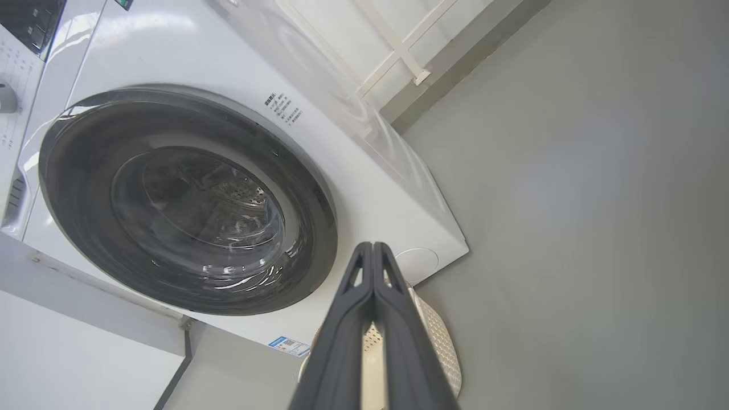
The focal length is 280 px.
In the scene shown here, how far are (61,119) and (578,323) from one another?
734 mm

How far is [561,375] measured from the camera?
0.36m

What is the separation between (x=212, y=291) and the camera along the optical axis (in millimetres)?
564

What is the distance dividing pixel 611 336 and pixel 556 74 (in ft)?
2.13

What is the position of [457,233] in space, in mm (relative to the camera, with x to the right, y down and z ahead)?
(183, 54, 558)

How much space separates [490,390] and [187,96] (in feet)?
1.90

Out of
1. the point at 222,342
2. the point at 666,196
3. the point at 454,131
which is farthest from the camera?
the point at 222,342

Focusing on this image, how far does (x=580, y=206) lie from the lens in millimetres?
473

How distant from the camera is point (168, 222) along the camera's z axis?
512 millimetres

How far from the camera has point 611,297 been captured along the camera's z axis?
371 millimetres

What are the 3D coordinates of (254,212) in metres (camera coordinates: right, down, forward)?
(-0.201, 0.011, 0.506)

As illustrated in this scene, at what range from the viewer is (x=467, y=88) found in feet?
3.29

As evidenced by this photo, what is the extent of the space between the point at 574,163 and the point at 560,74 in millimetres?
318

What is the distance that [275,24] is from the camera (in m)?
0.49

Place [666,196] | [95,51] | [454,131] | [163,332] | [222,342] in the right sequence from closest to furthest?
[95,51], [666,196], [454,131], [222,342], [163,332]

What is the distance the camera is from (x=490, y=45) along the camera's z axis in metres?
0.99

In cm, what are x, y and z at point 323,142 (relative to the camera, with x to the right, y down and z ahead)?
(-6.2, -9.4, 40.8)

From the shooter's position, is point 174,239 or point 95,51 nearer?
point 95,51

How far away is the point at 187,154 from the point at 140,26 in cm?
16.7

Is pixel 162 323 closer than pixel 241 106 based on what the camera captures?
No

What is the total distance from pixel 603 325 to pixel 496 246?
213 mm

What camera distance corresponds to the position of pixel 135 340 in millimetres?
1357

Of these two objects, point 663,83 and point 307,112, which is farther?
point 663,83
